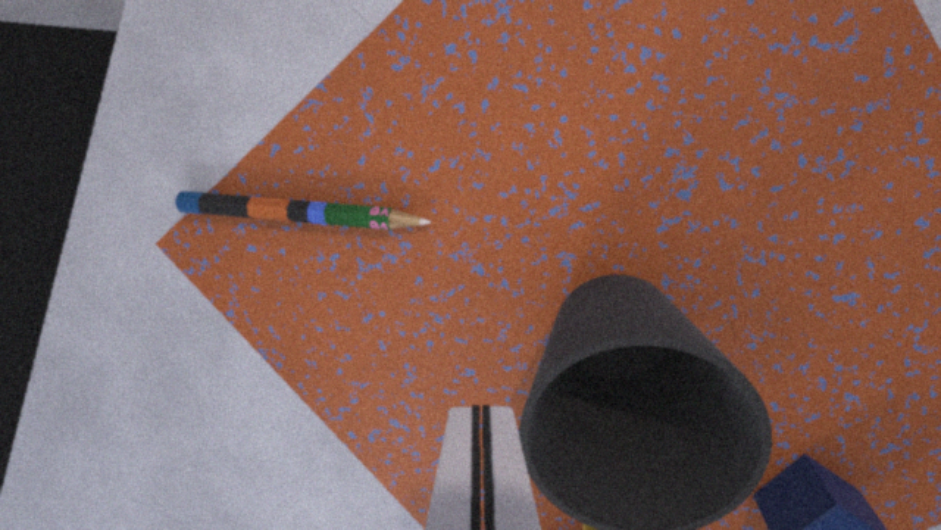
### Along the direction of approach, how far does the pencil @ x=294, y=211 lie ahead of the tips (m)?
0.126 m

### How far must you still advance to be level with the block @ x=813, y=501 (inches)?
3.4 in

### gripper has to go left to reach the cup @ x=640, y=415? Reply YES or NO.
NO

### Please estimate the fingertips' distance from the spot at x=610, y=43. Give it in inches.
6.2 in

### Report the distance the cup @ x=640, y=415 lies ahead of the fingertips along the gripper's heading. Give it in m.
0.091 m

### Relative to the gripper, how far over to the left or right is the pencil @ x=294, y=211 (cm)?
left: 8.5 cm

